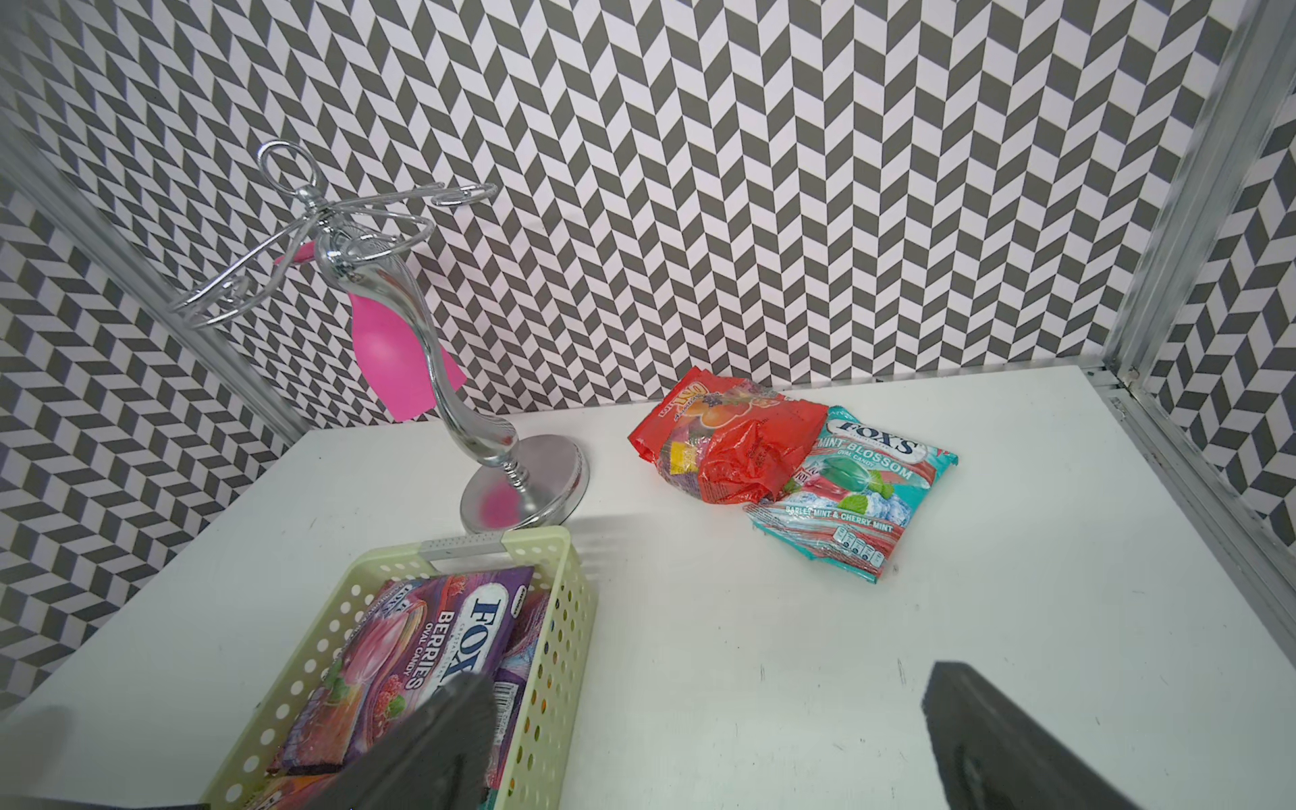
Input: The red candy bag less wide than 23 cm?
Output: yes
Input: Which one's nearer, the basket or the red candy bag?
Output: the basket
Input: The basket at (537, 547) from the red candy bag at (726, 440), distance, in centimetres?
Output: 19.1 cm
